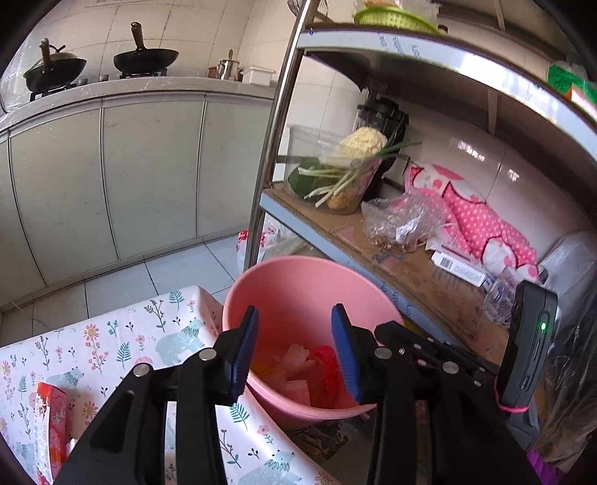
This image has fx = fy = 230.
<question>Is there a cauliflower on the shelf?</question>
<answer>Yes, in a clear container</answer>
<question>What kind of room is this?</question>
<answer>A kitchen</answer>
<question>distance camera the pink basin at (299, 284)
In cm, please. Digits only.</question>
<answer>34.5</answer>
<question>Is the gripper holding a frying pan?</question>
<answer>No, the gripper isn't holding a frying pan.</answer>
